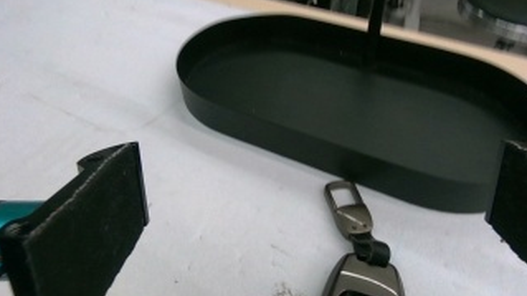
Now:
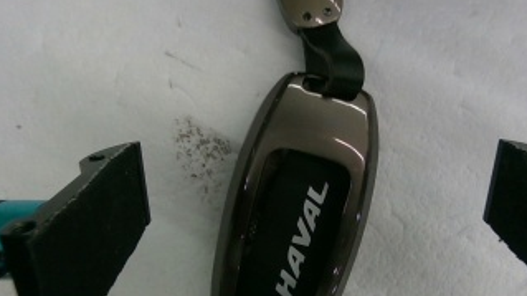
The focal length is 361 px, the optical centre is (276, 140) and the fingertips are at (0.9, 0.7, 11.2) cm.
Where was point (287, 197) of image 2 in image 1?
out of view
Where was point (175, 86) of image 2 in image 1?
[276, 264]
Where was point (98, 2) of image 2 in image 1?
[235, 217]
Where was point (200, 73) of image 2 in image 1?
[291, 258]
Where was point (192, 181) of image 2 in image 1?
out of view
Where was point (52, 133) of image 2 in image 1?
[195, 287]
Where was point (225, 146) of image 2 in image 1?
out of view
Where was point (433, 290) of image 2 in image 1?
out of view
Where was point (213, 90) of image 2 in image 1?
[299, 267]
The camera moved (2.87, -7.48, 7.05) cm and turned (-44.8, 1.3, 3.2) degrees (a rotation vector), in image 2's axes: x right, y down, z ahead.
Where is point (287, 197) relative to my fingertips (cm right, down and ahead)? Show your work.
Same point in image 1: out of view, so can't triangulate
Depth by eye ≈ 10.8 cm
Right of the camera = (x - centre x) · depth / focal length = (287 - 276) · 10.8 / 361 = 0.3 cm
Down from the camera = (y - centre y) · depth / focal length = (197 - 140) · 10.8 / 361 = 1.7 cm
Offset = (right, down, depth) - fingertips = (0.3, 1.7, 10.8) - (0.9, 0.7, 11.2) = (-0.6, 1.0, -0.4) cm
Between the fingers? yes
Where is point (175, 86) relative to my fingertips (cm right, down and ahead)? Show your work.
Same point in image 1: (276, 264)
Lens distortion: small
Corrected for the turn = (276, 264) rotated by (44.8, -1.3, -3.2) degrees = (266, -35)
Disparity in y = -35 - 86 = -121 px
Pixels from centre = -35 - 140 = -175 px
Depth = (focal length · move down - pixels from centre · move ahead) / disparity = (361 · (-7.48) - (-175) · 7.05) / (-121) = (-2700.28 - (-1233.75)) / (-121) = -1466.53 / (-121) = 12.1 cm
Right of the camera = (x - centre x) · depth / focal length = (175 - 276) · 12.1 / 361 = -3.4 cm
Down from the camera = (y - centre y) · depth / focal length = (86 - 140) · 12.1 / 361 = -1.8 cm
Offset = (right, down, depth) - fingertips = (-3.4, -1.8, 12.1) - (0.9, 0.7, 11.2) = (-4.3, -2.5, 0.9) cm
Between the fingers? no
